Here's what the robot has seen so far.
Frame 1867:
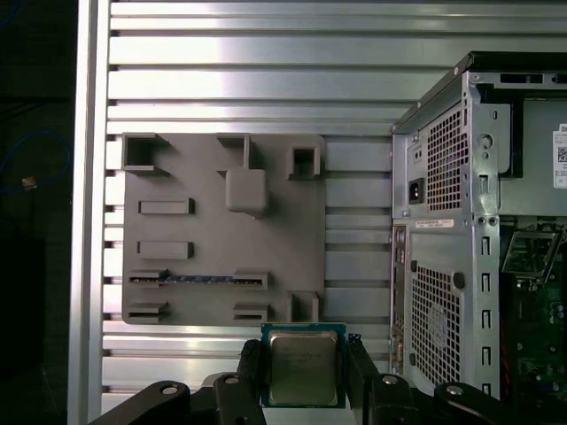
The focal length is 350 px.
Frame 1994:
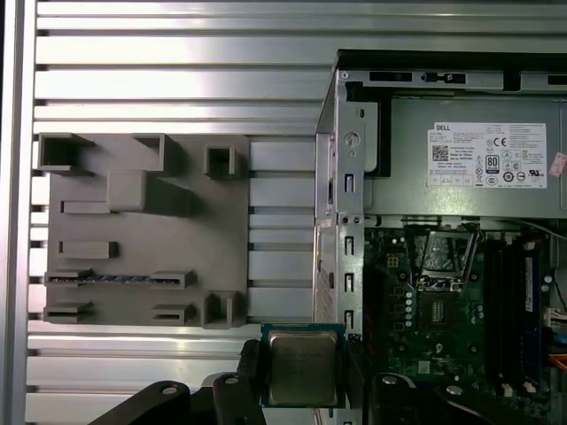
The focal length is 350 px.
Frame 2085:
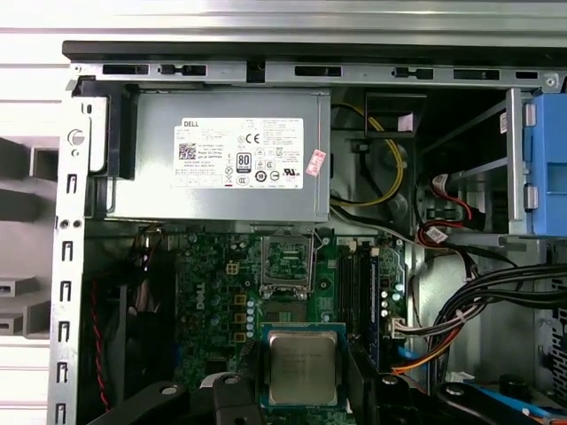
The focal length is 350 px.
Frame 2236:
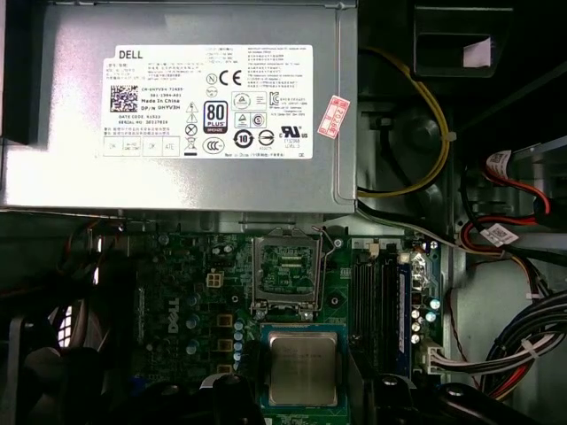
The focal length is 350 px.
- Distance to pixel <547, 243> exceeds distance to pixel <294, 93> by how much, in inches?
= 1.7
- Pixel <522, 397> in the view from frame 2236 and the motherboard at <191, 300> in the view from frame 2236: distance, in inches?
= 10.6
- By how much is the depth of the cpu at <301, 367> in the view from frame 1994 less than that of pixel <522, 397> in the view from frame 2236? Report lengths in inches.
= 4.9
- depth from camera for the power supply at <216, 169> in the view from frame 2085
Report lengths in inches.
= 8.2
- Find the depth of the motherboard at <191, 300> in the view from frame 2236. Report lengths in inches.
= 10.2
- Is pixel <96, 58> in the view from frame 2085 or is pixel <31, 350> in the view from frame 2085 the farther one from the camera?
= pixel <31, 350> in the view from frame 2085
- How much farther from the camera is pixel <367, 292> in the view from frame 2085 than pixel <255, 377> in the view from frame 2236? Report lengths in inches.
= 8.6
